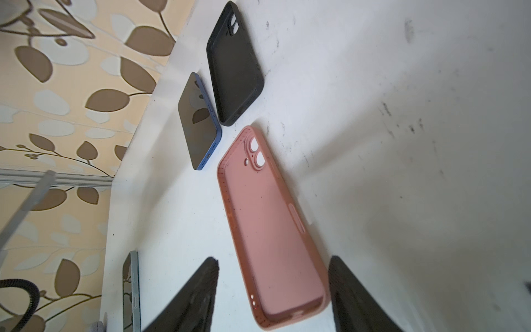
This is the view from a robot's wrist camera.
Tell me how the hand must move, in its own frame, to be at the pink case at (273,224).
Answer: 0.1 inches right, 1.1 inches down, 2.2 inches forward
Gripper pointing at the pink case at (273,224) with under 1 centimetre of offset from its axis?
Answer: no
